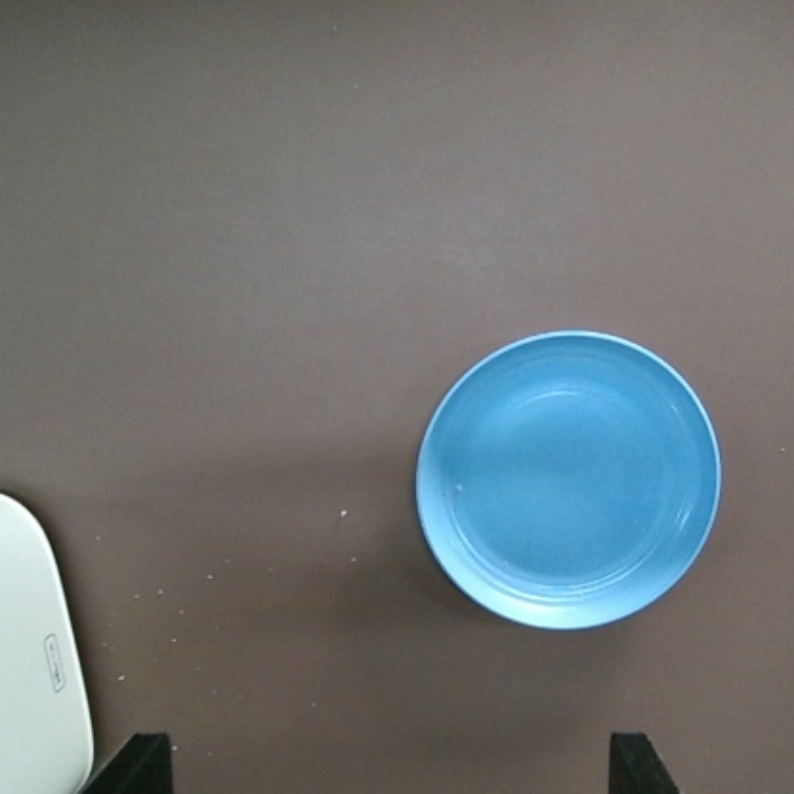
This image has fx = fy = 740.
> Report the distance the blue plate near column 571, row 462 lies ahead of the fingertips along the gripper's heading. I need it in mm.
337
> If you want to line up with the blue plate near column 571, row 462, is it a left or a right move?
right
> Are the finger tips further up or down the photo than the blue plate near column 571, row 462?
down
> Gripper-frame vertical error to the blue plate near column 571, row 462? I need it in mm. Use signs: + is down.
-35
